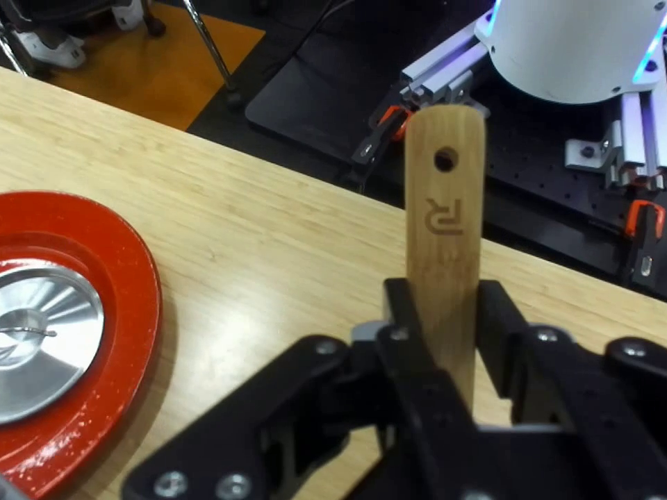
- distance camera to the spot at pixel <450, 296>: 159 millimeters.
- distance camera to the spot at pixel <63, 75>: 1796 millimeters.
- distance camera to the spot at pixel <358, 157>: 480 millimeters.
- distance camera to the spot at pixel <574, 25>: 440 millimeters.
